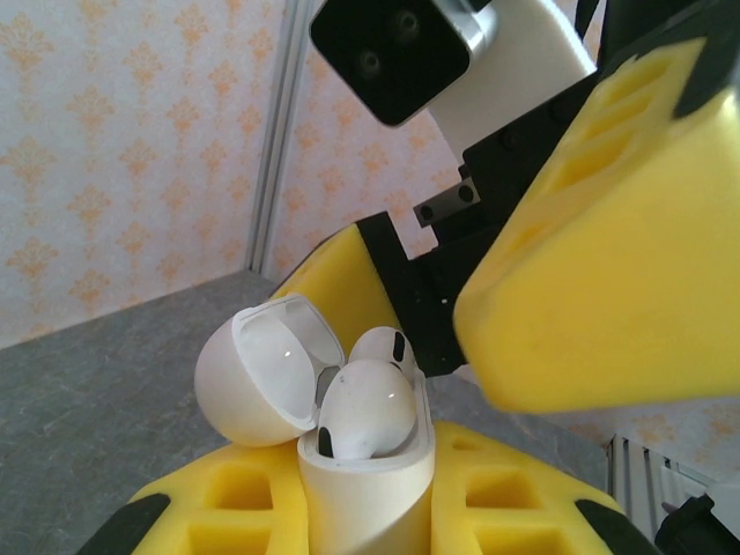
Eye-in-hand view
Input: gripper aperture needed for the glossy white earbud seen at <368, 407>?
Output: 1.5 centimeters.
